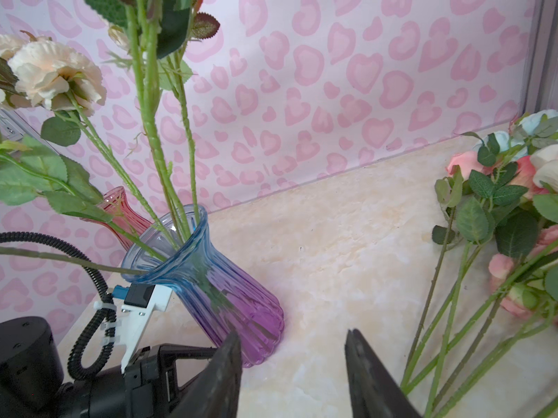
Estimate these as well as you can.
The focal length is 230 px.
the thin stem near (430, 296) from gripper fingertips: 26.5 cm
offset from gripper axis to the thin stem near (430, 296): right by 17.4 cm / down by 13.3 cm
